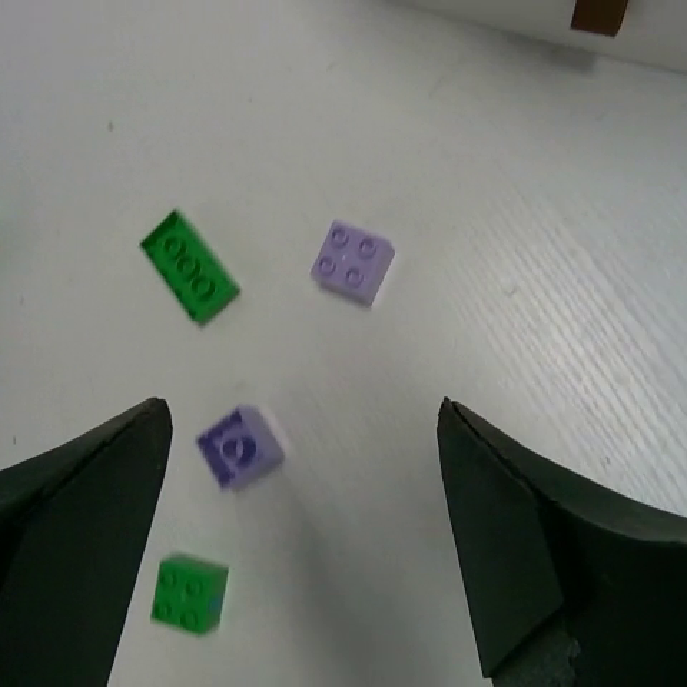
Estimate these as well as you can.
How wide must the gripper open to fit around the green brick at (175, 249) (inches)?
Just about 1.3 inches.
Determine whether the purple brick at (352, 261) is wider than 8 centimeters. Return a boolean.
False
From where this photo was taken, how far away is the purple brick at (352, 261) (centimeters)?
It's about 28.1 centimeters away.
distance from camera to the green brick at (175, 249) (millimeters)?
330 millimeters, roughly.
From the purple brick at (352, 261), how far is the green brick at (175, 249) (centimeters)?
That's roughly 11.4 centimeters.
